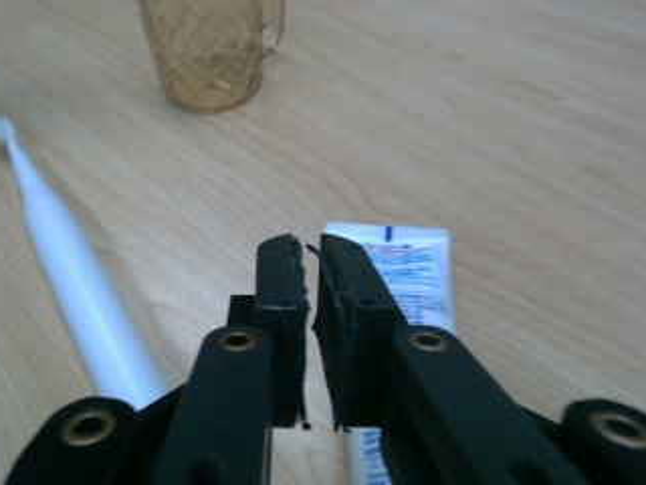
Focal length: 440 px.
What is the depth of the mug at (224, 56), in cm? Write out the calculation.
Actual size ≈ 7.3 cm
Edges: (152, 56), (265, 56)
Apparent size = 265 − 152 = 113 px
Distance = focal length × actual size / apparent size = 440 × 7.3 / 113 = 28.4 cm
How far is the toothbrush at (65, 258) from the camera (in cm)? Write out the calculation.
Actual size ≈ 2.4 cm
Edges: (44, 271), (90, 245)
Apparent size = √((90 − 44)² + (271 − 245)²) = 53 px
Distance = focal length × actual size / apparent size = 440 × 2.4 / 53 = 19.9 cm
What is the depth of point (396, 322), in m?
0.074
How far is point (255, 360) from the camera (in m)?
0.064
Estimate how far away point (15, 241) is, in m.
0.238
